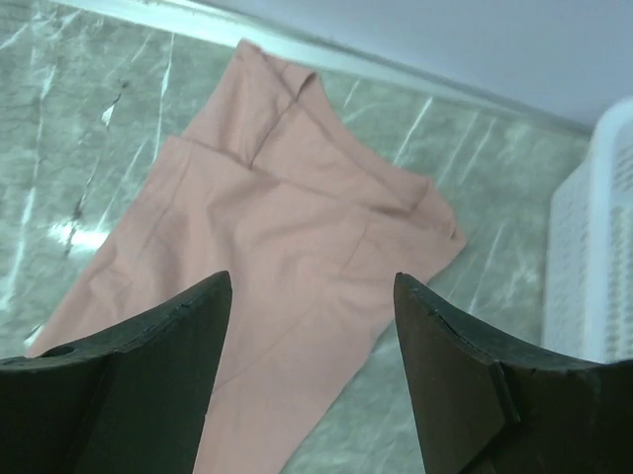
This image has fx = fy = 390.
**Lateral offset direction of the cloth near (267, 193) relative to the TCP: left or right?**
Easy: left.

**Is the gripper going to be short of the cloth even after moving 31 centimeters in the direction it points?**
No

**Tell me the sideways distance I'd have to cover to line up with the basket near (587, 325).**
Best guess: 16.5 centimeters right.

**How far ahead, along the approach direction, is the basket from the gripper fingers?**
Approximately 2.7 centimeters.

